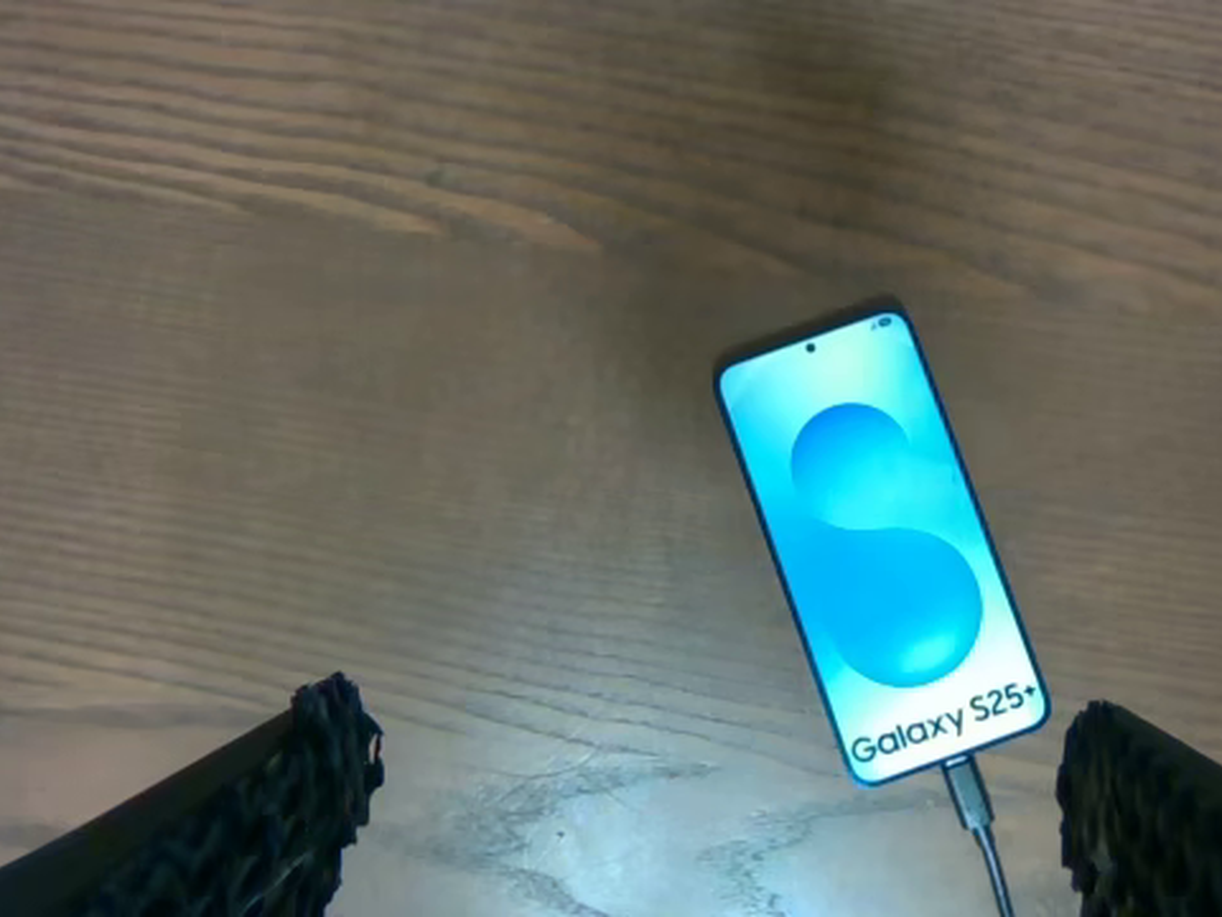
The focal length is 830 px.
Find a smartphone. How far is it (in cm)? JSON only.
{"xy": [905, 612], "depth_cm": 28.8}
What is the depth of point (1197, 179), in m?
0.311
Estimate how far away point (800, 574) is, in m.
0.290
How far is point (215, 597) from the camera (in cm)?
29.8
